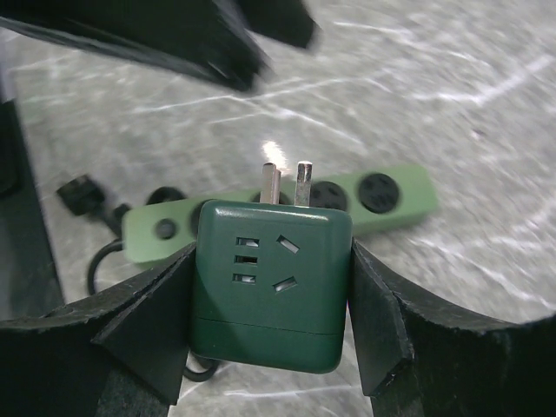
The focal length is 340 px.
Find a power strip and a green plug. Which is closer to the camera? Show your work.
Power strip: at (395, 198), depth ≈ 27.6 cm
Green plug: at (271, 281), depth ≈ 11.7 cm
Compare the depths: 11.7 < 27.6
Answer: green plug
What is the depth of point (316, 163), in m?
0.33
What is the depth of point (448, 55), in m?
0.36
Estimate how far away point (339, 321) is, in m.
0.12
